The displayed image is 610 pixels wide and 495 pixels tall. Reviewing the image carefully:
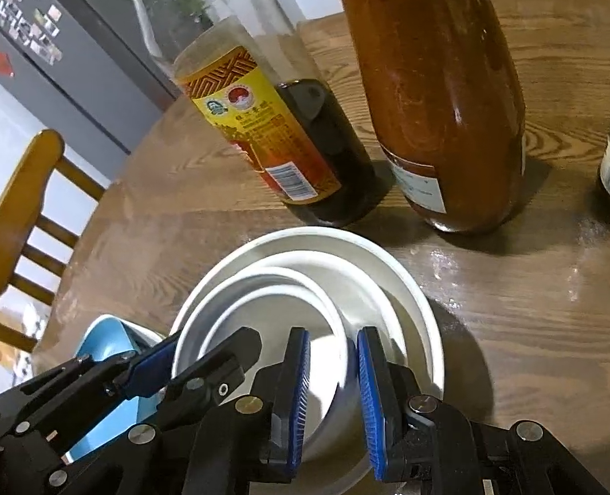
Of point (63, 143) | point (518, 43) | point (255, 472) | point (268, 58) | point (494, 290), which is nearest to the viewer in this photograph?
point (255, 472)

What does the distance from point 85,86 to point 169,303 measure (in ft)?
3.953

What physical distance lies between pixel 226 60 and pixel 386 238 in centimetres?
14.1

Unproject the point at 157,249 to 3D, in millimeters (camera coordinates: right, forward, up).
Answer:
(-150, 337, -2)

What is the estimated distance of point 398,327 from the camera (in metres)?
0.126

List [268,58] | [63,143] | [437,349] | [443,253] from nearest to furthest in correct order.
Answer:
[437,349]
[268,58]
[443,253]
[63,143]

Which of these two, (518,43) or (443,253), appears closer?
(443,253)

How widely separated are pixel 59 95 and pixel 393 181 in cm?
149.5

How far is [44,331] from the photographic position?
1.339 ft

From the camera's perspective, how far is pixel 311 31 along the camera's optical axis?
1.387 ft

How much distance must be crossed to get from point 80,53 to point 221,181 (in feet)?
3.410

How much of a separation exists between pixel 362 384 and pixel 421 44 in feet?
0.372

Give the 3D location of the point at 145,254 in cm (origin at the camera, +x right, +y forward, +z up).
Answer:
(-16.7, 34.3, -0.8)

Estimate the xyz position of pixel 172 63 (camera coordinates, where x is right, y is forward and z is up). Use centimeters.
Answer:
(-6.0, 13.4, 8.1)

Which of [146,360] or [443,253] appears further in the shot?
[443,253]

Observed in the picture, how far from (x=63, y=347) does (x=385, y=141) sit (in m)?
0.434

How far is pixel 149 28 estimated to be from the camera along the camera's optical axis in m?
0.121

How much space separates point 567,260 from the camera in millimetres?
154

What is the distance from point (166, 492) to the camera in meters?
0.065

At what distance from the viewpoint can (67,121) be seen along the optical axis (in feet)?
4.139

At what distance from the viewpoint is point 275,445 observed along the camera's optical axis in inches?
2.99

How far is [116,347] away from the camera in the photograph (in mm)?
271
